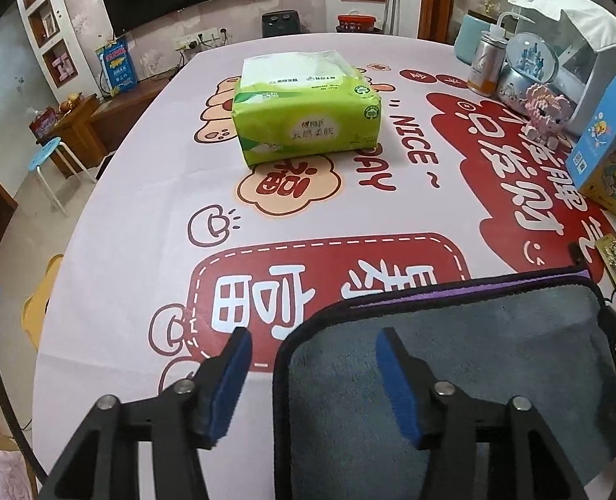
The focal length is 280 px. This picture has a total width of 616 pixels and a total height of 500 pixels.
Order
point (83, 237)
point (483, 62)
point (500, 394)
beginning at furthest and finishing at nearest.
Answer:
point (483, 62) > point (83, 237) > point (500, 394)

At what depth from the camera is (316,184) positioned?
0.806 feet

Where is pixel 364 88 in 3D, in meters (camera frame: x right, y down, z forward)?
(0.053, -0.154, 0.228)

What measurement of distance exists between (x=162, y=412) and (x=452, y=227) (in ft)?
0.765

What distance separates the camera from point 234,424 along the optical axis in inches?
5.70

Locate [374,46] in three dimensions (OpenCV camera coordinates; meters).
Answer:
(0.145, -0.454, 0.479)

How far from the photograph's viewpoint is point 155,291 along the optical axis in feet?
0.652

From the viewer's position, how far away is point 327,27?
4.581ft

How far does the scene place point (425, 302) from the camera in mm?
171

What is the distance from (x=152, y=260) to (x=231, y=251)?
0.249 ft

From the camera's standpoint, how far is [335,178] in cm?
24.8

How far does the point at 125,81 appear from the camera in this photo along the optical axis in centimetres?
147.6

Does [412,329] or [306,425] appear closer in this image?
[306,425]

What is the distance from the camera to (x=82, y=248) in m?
0.232

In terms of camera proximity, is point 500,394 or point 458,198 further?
point 458,198

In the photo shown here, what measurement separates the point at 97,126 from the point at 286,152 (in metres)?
2.173

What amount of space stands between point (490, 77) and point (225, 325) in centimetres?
52.0

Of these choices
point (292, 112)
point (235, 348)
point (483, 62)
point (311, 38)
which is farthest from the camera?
point (311, 38)

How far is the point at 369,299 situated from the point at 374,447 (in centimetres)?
9.6

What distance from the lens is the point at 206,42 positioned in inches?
56.48

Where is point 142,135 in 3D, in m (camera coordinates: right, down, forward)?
(-0.247, -0.174, 0.336)

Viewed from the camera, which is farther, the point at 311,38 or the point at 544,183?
the point at 311,38

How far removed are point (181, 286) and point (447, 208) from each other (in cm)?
23.4
